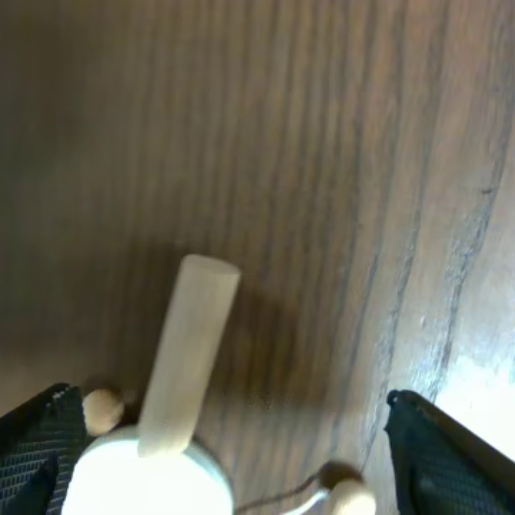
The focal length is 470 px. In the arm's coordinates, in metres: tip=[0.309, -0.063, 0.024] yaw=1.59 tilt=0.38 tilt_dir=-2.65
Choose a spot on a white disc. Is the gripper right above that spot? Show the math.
White disc: at (125, 484)
Spot straight below the gripper: (256, 367)
Offset right in the image ≈ -0.037 m
Offset up in the image ≈ -0.036 m
Image right, in the arm's axes = (cos(yaw), sin(yaw)) = (cos(1.59), sin(1.59)) = (-0.019, 1.000)
Image up, in the arm's axes = (-sin(yaw), cos(yaw)) = (-1.000, -0.019)
Move = offset right · image right + offset up · image up = -0.037 · (-0.019, 1.000) + (-0.036) · (-1.000, -0.019) = (0.037, -0.036) m
Target = tip + move = (0.309, -0.063) + (0.037, -0.036) = (0.346, -0.099) m
Length of the move = √(0.037² + (-0.036)²) = 0.052 m
Lined up (within 0.02 m)? 0.052 ≥ 0.02, so no
